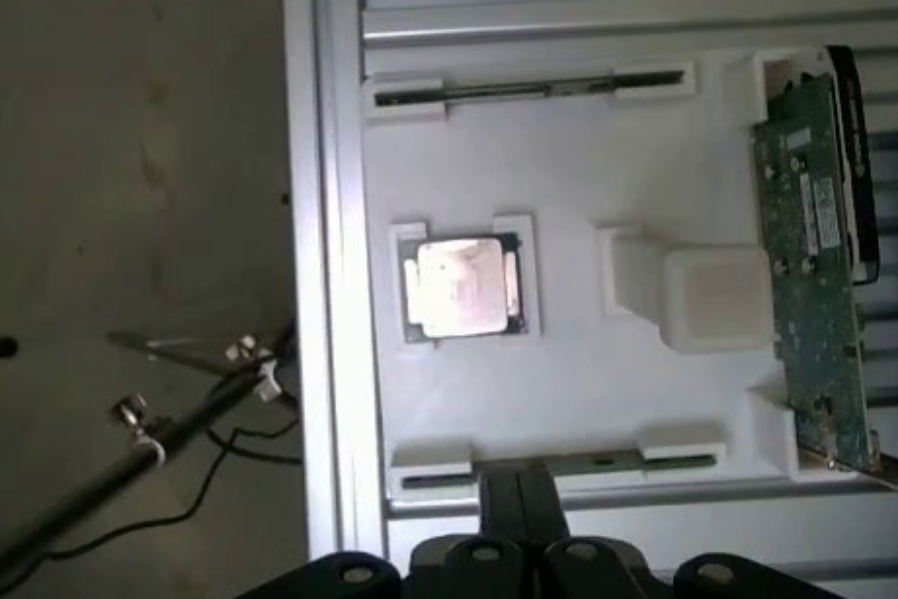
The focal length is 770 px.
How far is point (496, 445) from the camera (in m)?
0.345
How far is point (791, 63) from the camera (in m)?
0.309
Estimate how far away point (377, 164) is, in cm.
35.1
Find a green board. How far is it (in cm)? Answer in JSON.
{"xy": [797, 143], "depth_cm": 30.0}
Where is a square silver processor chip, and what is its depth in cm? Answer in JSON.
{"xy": [463, 291], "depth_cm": 33.3}
